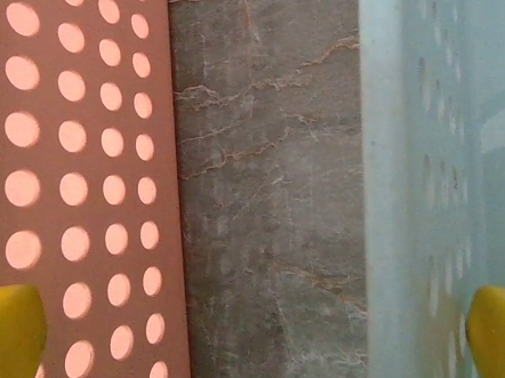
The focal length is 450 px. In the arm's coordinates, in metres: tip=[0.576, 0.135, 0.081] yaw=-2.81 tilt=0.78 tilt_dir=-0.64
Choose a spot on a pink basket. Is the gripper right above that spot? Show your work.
Pink basket: pixel (31, 157)
Going straight down, the gripper lands at: (334, 277)
Offset right in the picture ~ -0.054 m
Offset up in the picture ~ 0.033 m
Picture right, in the arm's axes = (cos(yaw), sin(yaw)) = (cos(-2.81), sin(-2.81)) = (-0.946, -0.326)
Picture up, in the arm's axes = (-sin(yaw), cos(yaw)) = (0.326, -0.946)
Move = offset right * picture right + offset up * picture up = -0.054 * (-0.946, -0.326) + 0.033 * (0.326, -0.946) = (0.062, -0.014) m
Target = tip + move = (0.576, 0.135) + (0.062, -0.014) = (0.638, 0.121) m
Distance to move = sqrt(0.062**2 + (-0.014)**2) = 0.064 m
Lined up (within 0.02 m)? 0.064 >= 0.02, so no
